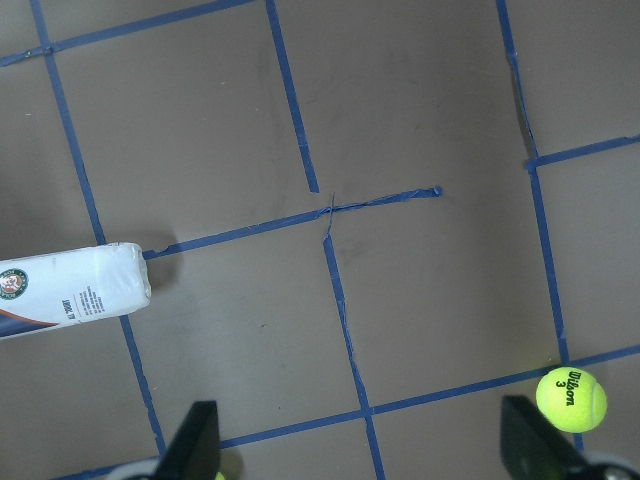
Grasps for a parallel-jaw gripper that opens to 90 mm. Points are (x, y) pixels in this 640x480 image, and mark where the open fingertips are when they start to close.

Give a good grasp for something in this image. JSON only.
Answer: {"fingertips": [[546, 420], [596, 367]]}

